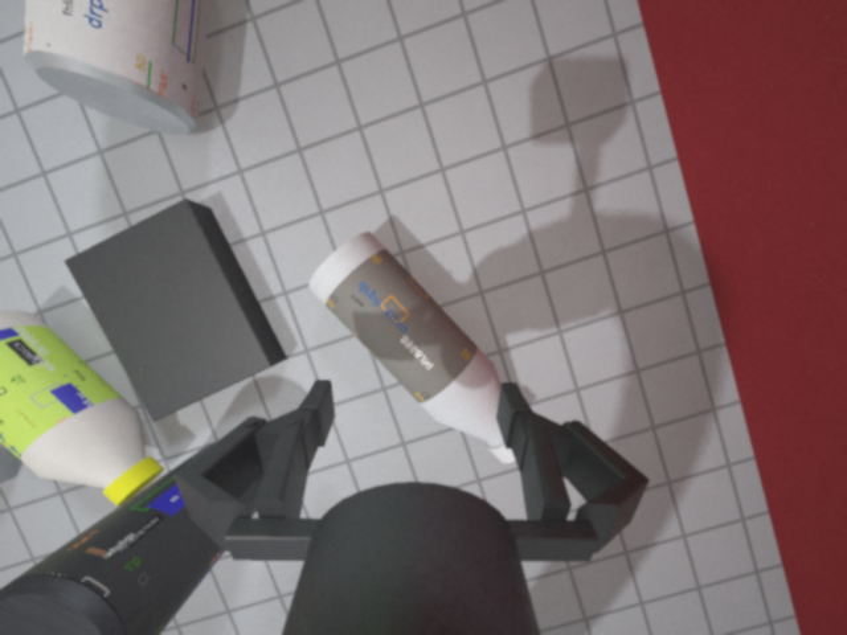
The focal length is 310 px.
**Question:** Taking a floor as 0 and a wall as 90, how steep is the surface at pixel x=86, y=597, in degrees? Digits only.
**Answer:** 46

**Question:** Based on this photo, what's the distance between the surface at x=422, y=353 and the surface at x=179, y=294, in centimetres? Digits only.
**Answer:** 17.4

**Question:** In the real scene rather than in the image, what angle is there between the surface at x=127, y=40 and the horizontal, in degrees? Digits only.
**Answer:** 48

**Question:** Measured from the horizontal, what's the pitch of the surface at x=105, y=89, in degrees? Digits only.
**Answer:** 90

